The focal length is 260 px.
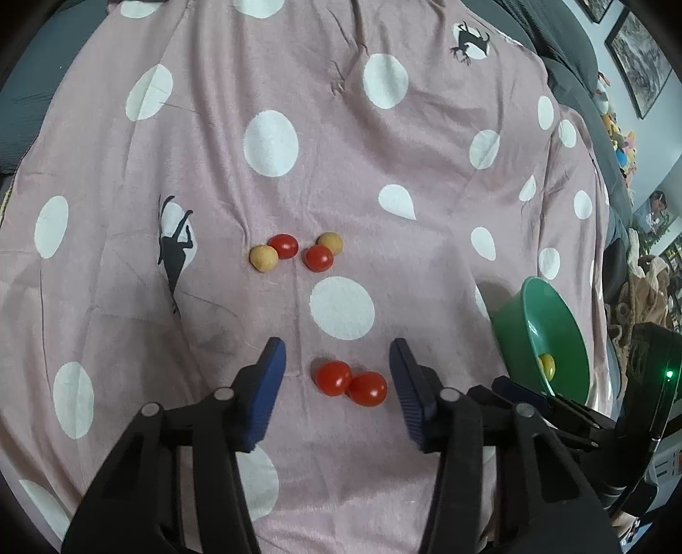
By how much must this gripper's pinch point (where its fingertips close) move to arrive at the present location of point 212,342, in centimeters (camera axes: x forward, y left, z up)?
(3.1, 9.0, -0.9)

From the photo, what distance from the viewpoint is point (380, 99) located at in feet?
0.840

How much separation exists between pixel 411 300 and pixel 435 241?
0.313ft

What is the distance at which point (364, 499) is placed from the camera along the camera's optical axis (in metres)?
0.134

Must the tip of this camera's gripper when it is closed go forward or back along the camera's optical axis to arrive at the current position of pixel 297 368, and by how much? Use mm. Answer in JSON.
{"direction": "forward", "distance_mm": 77}

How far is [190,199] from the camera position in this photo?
19.4 centimetres

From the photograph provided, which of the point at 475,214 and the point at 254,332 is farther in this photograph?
the point at 475,214

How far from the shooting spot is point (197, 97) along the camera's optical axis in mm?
184

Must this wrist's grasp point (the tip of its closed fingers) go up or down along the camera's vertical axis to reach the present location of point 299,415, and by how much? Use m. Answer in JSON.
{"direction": "down", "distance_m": 0.072}

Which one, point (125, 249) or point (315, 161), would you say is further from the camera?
point (315, 161)

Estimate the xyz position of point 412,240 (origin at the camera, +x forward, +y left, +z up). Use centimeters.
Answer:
(32.1, -8.9, 4.8)

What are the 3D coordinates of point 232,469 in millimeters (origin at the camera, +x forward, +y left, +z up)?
(49, 28, -48)

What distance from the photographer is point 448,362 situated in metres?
0.260

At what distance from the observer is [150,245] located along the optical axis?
7.62 inches

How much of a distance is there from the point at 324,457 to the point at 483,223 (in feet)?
1.507

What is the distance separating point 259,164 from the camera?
0.239 m

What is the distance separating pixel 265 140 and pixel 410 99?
184mm

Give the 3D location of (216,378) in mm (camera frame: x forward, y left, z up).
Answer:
(152, 84, -67)

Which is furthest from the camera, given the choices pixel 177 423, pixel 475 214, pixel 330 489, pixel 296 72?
pixel 475 214

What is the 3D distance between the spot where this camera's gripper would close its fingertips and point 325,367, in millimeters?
77

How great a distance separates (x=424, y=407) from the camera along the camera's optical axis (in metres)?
0.075

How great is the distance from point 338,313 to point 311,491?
0.164 m

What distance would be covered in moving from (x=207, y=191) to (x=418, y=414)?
0.236 meters

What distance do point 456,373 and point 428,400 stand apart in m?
0.210

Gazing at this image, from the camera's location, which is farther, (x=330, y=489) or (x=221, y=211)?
(x=221, y=211)

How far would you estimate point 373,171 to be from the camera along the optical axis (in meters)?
0.331

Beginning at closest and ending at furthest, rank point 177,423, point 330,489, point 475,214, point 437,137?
point 177,423 → point 330,489 → point 437,137 → point 475,214
